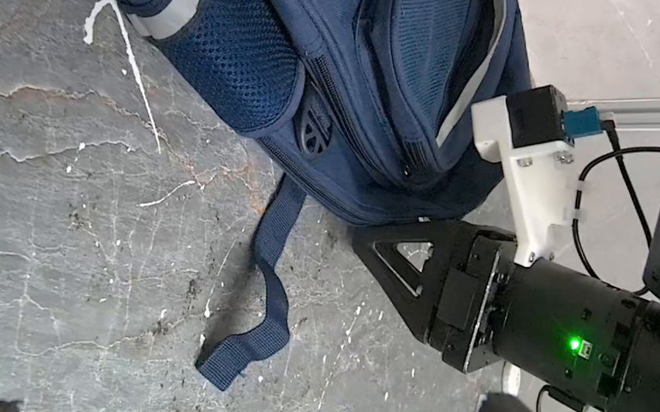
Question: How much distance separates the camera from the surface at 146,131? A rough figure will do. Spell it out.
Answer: Eight inches.

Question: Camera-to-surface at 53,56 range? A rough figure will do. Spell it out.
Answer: Seven inches.

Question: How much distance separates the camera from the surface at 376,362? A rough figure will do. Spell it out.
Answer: Sixteen inches.

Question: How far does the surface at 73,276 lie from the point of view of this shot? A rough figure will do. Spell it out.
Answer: Eight inches.

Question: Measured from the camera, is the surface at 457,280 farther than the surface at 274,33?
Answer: Yes.

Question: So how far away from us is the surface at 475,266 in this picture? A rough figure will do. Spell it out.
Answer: Twelve inches.

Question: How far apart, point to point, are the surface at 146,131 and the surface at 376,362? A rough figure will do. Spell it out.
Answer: Ten inches.

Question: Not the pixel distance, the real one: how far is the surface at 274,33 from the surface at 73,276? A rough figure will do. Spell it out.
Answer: Five inches.

